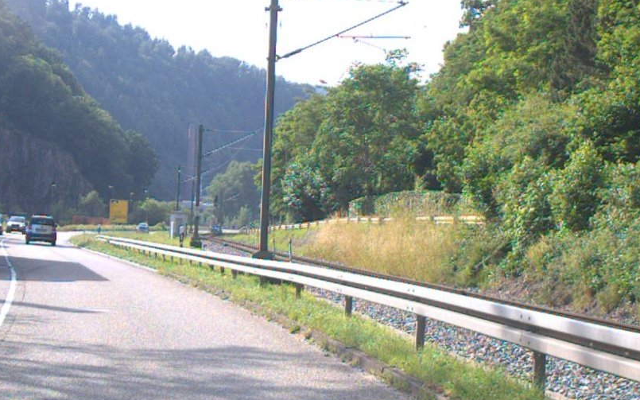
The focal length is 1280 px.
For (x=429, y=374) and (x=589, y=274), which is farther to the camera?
(x=589, y=274)

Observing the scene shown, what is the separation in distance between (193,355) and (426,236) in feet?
90.0

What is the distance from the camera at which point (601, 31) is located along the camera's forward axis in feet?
128

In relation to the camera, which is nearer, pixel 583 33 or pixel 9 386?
pixel 9 386

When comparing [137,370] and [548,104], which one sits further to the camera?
[548,104]

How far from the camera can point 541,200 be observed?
32.8 m

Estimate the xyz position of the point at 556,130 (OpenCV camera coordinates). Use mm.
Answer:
(7590, -2124, 42514)

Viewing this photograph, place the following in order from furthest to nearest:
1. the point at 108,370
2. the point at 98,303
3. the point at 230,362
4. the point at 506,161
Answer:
1. the point at 506,161
2. the point at 98,303
3. the point at 230,362
4. the point at 108,370

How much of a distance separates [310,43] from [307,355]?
20.9 metres

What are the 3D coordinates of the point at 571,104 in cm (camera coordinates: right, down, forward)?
(823, -299, 4337)

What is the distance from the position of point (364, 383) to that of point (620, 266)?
14832mm

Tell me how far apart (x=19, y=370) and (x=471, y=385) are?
4.73m

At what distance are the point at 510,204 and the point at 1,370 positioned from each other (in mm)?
23608

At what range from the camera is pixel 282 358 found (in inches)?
580

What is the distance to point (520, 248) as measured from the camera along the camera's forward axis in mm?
32978

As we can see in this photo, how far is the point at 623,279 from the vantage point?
82.1 ft

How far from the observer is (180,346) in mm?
15803

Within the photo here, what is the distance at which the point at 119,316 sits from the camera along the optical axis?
20110 millimetres

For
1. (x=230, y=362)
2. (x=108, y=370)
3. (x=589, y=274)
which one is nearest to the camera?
(x=108, y=370)

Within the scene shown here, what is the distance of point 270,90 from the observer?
115 feet

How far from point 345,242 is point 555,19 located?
493 inches

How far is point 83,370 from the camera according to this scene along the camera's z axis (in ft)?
42.6

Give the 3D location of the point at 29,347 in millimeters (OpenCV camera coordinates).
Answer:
(-3442, 1681, 15014)
